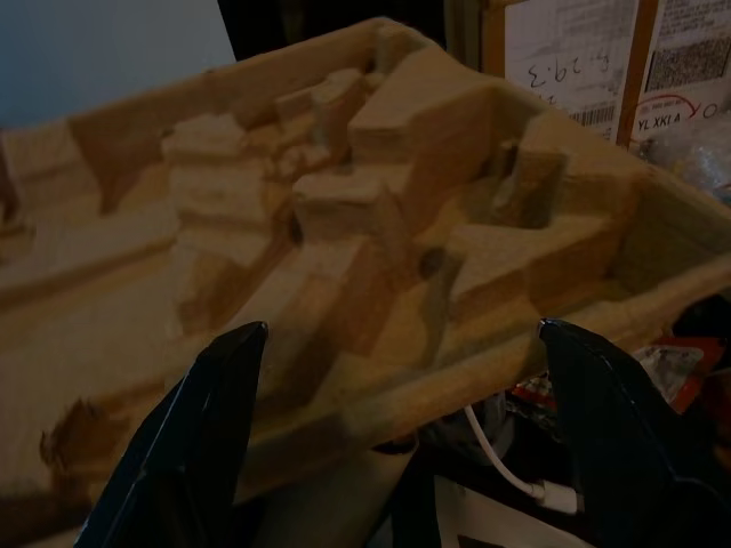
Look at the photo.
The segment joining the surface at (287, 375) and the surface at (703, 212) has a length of 11.1 cm.
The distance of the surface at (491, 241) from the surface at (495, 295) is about 1.5 cm.
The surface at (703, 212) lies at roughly 11.3 cm from the camera.
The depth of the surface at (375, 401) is 10.9 cm.
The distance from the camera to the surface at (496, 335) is 12.0 cm.
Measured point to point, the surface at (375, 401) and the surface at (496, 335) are 3.6 cm apart.
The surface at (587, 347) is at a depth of 9.0 cm.
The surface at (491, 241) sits 12.4 cm from the camera.
